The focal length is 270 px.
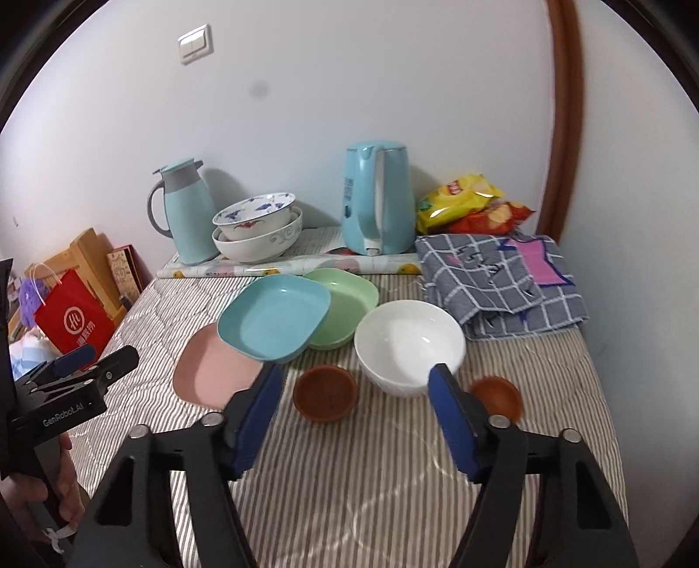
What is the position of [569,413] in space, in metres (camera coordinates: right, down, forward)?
(0.273, 0.148, 0.238)

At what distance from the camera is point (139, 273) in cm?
73.7

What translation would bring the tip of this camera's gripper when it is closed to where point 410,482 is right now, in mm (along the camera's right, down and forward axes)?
(54, 150, 92)

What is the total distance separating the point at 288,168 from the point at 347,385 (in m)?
0.477

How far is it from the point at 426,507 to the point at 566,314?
0.330 m

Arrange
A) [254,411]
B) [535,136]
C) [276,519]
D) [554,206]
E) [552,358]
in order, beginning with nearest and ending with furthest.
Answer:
1. [254,411]
2. [276,519]
3. [552,358]
4. [535,136]
5. [554,206]

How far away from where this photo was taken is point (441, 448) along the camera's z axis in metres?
0.245

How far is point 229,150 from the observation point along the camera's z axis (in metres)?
0.503

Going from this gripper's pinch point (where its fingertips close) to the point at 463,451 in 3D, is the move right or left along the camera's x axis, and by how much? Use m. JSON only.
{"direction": "right", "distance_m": 0.035}

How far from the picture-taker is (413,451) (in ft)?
0.807

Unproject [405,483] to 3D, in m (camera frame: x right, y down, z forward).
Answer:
(0.050, 0.186, 0.221)

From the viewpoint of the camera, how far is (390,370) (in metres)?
0.301

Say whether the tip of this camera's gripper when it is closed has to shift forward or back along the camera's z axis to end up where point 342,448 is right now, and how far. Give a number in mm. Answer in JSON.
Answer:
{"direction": "forward", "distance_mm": 126}

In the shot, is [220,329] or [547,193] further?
[547,193]

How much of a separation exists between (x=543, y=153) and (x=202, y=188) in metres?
0.779

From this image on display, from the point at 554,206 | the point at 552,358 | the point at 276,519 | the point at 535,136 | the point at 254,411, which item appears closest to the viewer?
the point at 254,411

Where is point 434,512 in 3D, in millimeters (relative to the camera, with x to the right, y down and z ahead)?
(78, 210, 193)

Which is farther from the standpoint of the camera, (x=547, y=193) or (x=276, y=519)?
(x=547, y=193)

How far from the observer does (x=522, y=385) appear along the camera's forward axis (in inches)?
11.09

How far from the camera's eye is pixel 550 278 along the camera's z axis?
35.2cm

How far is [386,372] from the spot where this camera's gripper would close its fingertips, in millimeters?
176

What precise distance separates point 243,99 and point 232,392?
1.854 feet

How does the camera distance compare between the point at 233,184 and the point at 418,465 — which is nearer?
the point at 418,465

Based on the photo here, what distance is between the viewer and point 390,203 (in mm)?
431

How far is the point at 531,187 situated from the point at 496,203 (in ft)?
0.631

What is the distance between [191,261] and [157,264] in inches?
13.97

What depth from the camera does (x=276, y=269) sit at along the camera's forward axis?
470 millimetres
